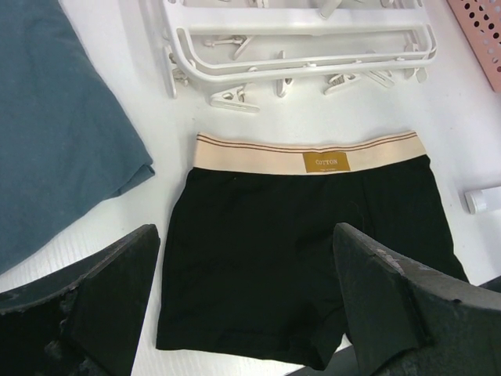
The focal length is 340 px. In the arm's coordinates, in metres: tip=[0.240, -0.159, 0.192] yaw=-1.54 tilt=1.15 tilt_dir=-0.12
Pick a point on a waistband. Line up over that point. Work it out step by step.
Waistband: pixel (222, 156)
Where the gripper would land: (189, 253)
Offset right in the image ≈ 0.030 m
Offset up in the image ≈ 0.095 m
Image right, in the arm's axes = (cos(yaw), sin(yaw)) = (cos(-1.54), sin(-1.54)) = (0.031, -1.000)
Image up, in the arm's axes = (-sin(yaw), cos(yaw)) = (1.000, 0.031)
Move = offset right × image right + offset up × image up = 0.030 × (0.031, -1.000) + 0.095 × (1.000, 0.031) = (0.096, -0.027) m
Goal = tip + move = (0.240, -0.159) + (0.096, -0.027) = (0.336, -0.186) m
Length of the move = √(0.096² + (-0.027)²) = 0.100 m
Lined up to begin with (within 0.02 m)? 0.100 ≥ 0.02, so no
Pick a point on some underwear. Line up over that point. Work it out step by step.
Underwear: pixel (252, 301)
Where the gripper would land: (189, 253)
Offset right in the image ≈ 0.062 m
Offset up in the image ≈ -0.046 m
Image right, in the arm's axes = (cos(yaw), sin(yaw)) = (cos(-1.54), sin(-1.54)) = (0.031, -1.000)
Image up, in the arm's axes = (-sin(yaw), cos(yaw)) = (1.000, 0.031)
Move = offset right × image right + offset up × image up = 0.062 × (0.031, -1.000) + (-0.046) × (1.000, 0.031) = (-0.044, -0.063) m
Goal = tip + move = (0.240, -0.159) + (-0.044, -0.063) = (0.196, -0.222) m
Length of the move = √((-0.044)² + (-0.063)²) = 0.077 m
Lined up to begin with (within 0.02 m)? 0.077 ≥ 0.02, so no
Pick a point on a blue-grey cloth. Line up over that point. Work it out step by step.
Blue-grey cloth: pixel (28, 149)
Where the gripper would land: (189, 253)
Offset right in the image ≈ -0.133 m
Offset up in the image ≈ 0.078 m
Image right, in the arm's axes = (cos(yaw), sin(yaw)) = (cos(-1.54), sin(-1.54)) = (0.031, -1.000)
Image up, in the arm's axes = (-sin(yaw), cos(yaw)) = (1.000, 0.031)
Move = offset right × image right + offset up × image up = -0.133 × (0.031, -1.000) + 0.078 × (1.000, 0.031) = (0.074, 0.135) m
Goal = tip + move = (0.240, -0.159) + (0.074, 0.135) = (0.314, -0.024) m
Length of the move = √(0.074² + 0.135²) = 0.154 m
Lined up to begin with (within 0.02 m)? 0.154 ≥ 0.02, so no
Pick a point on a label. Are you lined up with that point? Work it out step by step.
Label: pixel (321, 162)
Where the gripper would land: (189, 253)
Offset right in the image ≈ 0.143 m
Offset up in the image ≈ 0.100 m
Image right, in the arm's axes = (cos(yaw), sin(yaw)) = (cos(-1.54), sin(-1.54)) = (0.031, -1.000)
Image up, in the arm's axes = (-sin(yaw), cos(yaw)) = (1.000, 0.031)
Move = offset right × image right + offset up × image up = 0.143 × (0.031, -1.000) + 0.100 × (1.000, 0.031) = (0.104, -0.140) m
Goal = tip + move = (0.240, -0.159) + (0.104, -0.140) = (0.344, -0.299) m
Length of the move = √(0.104² + (-0.140)²) = 0.174 m
Lined up (within 0.02 m)? 0.174 ≥ 0.02, so no
